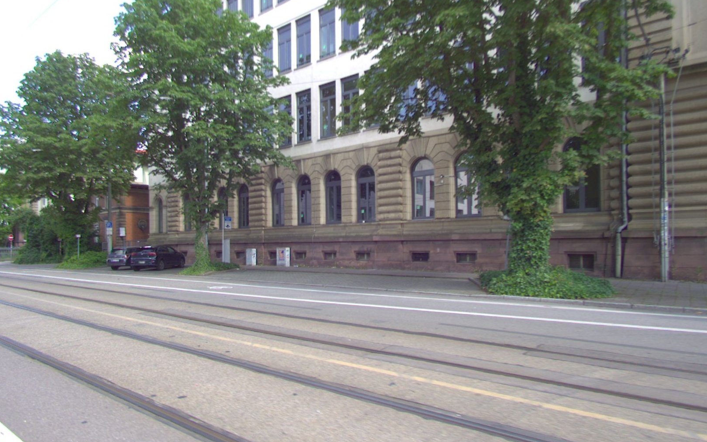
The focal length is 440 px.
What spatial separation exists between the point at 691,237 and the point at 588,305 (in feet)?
22.6

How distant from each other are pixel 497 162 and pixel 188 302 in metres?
9.97

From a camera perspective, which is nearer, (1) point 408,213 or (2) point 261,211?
(1) point 408,213

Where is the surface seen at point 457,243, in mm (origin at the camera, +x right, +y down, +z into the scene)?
(4610, 1005, 19892)

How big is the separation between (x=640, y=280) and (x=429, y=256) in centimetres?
804

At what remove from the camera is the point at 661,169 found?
15156mm

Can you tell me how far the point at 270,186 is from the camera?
1090 inches

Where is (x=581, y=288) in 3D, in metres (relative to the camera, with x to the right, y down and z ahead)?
(5.79, 1.69, 11.54)

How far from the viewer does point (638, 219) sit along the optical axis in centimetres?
1597

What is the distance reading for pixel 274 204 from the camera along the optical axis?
27937mm

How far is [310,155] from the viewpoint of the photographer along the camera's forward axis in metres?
25.5

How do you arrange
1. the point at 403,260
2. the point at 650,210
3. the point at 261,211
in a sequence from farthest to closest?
the point at 261,211
the point at 403,260
the point at 650,210

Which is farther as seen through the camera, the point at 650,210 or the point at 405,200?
the point at 405,200

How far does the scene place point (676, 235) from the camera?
597 inches

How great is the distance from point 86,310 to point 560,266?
12710 mm

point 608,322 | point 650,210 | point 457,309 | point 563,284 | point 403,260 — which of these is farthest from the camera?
point 403,260

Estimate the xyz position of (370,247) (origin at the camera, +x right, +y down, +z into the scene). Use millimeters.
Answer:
(834, 1313, 22577)

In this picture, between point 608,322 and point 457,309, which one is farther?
point 457,309

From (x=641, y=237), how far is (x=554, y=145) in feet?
20.5

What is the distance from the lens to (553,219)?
12.6 metres

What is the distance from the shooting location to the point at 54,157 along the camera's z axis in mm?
27963

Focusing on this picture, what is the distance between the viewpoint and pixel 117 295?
12.7 m

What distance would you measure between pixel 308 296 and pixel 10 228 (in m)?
52.5
